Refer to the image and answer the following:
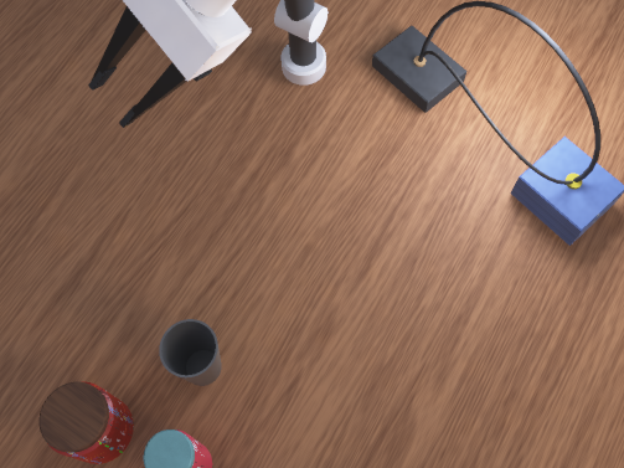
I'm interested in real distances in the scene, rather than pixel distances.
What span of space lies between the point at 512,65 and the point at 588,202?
294mm

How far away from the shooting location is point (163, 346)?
932mm

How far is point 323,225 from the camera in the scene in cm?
110.9

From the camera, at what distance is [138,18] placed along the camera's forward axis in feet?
2.109

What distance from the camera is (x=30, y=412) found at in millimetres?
1013

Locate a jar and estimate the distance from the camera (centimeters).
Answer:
(178, 461), 84.9 centimeters

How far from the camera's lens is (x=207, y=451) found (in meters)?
0.967

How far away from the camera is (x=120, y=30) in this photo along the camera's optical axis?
68.2 cm

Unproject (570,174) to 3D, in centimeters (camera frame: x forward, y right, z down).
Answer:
(106.0, 37.5, -8.7)

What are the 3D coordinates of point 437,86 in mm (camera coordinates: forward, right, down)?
(1157, 200, -236)

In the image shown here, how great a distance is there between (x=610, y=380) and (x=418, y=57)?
1.849 ft

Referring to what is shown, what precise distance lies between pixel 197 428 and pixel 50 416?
0.202m

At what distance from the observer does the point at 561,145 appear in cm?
108.4

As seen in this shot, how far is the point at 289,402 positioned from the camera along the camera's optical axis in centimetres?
101.0

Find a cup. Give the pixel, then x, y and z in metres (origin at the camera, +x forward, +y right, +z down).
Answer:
(191, 351), at (1.027, -0.169, 0.165)
